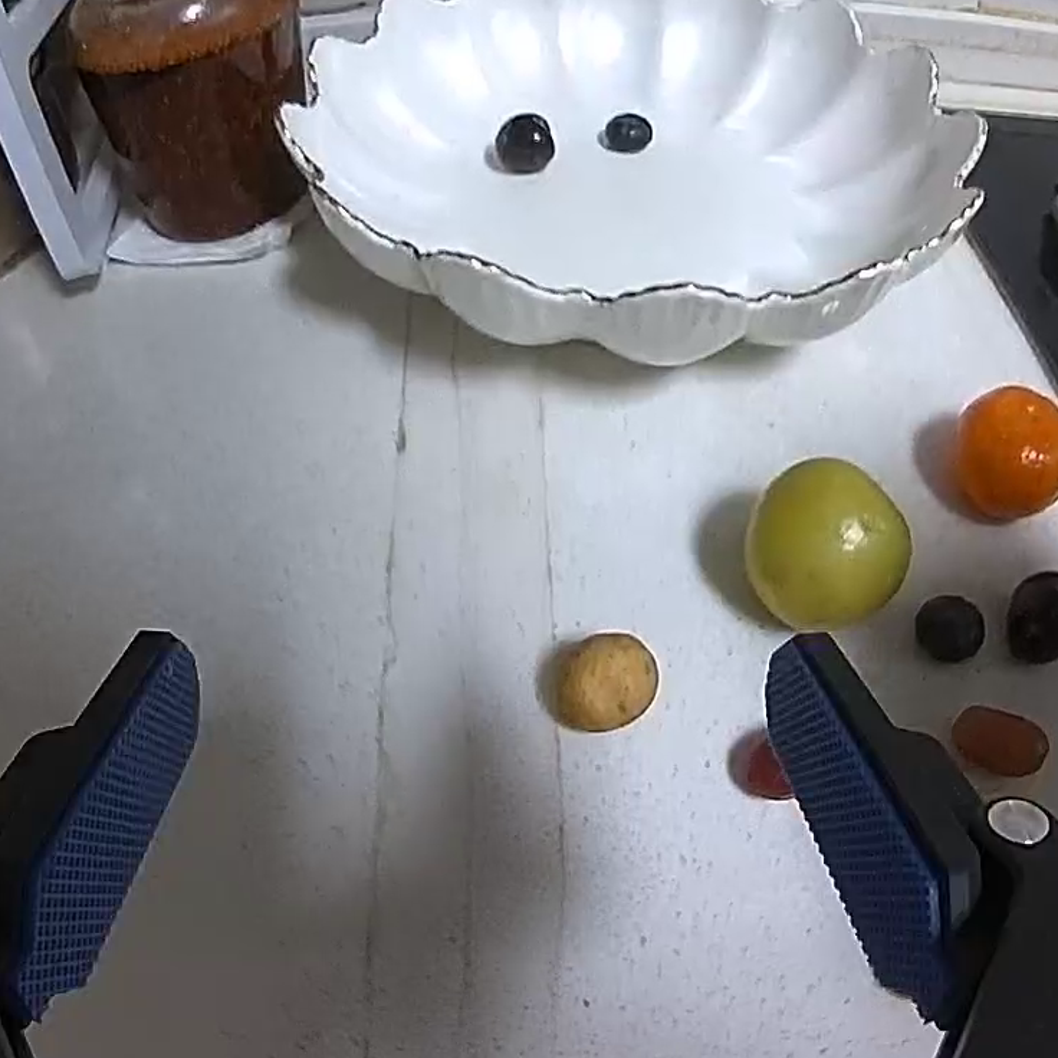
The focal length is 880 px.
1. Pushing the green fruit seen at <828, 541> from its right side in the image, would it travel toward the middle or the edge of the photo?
the middle
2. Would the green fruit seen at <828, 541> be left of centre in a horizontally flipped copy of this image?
yes
